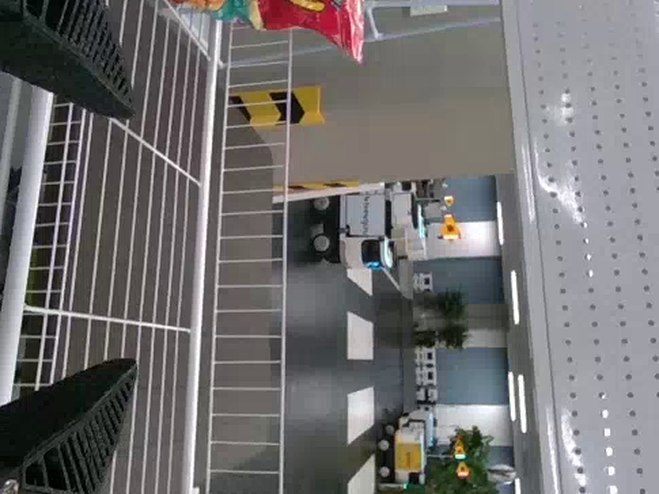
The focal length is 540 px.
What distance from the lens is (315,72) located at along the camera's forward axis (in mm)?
1781

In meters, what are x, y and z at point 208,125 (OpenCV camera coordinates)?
(-0.143, -0.144, 0.634)

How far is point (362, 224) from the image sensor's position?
4.631m

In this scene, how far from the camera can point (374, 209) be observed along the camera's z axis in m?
4.632

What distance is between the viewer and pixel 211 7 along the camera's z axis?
1.845ft

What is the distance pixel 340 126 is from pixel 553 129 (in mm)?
1402

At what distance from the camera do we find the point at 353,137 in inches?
78.09

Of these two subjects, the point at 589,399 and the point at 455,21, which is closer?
the point at 589,399

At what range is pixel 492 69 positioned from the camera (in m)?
1.632

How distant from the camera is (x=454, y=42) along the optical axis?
1675 millimetres

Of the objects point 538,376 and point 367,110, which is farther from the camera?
point 367,110

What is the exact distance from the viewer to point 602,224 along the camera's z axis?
0.514 meters

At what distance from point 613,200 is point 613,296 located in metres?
0.096

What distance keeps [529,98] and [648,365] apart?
11.32 inches

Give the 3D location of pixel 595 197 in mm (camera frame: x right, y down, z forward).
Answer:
(263, -49, 521)

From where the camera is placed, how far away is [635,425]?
0.473 meters

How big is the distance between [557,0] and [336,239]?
417.0cm

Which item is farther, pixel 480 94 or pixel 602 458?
pixel 480 94

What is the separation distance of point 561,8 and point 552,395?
0.408 meters

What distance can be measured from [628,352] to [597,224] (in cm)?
12.4

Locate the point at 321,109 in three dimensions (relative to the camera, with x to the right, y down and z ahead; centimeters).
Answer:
(-2.7, -46.1, 177.9)
